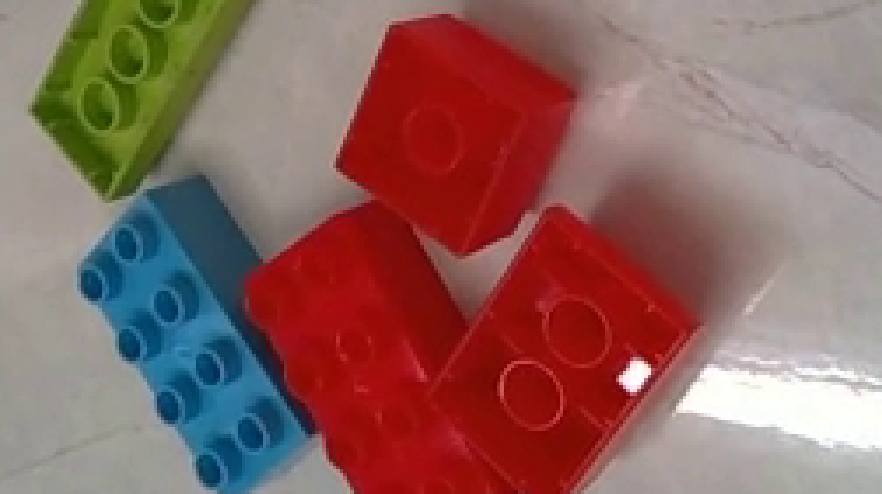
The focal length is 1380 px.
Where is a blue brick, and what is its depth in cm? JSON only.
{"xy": [169, 271], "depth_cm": 29.4}
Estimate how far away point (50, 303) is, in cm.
34.7
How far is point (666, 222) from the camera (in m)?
0.25
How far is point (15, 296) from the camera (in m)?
0.35
